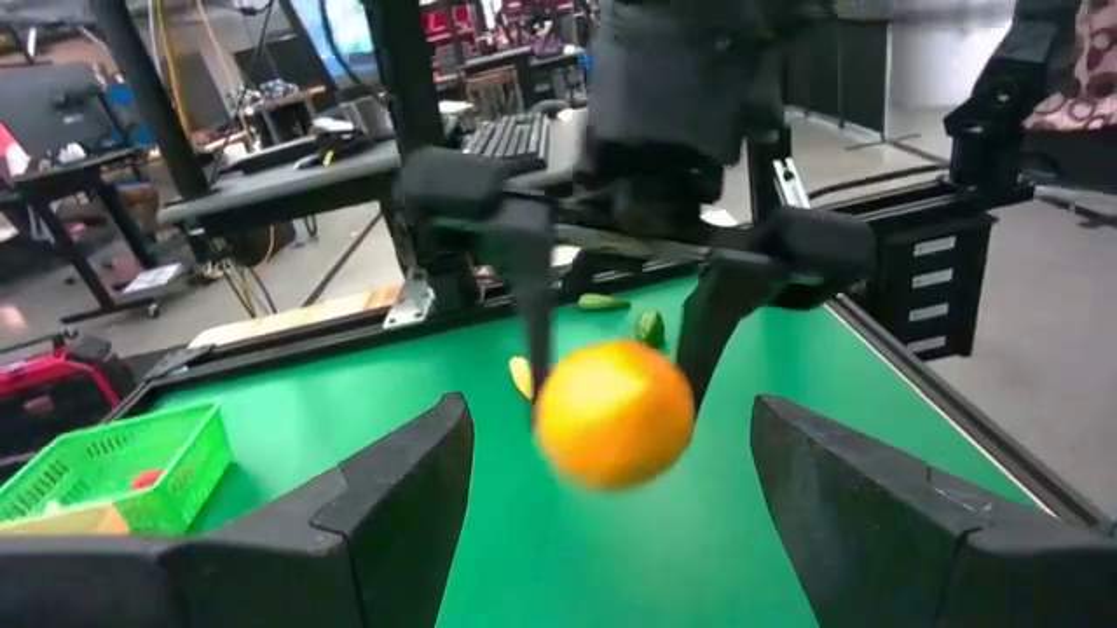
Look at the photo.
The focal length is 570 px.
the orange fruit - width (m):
0.058
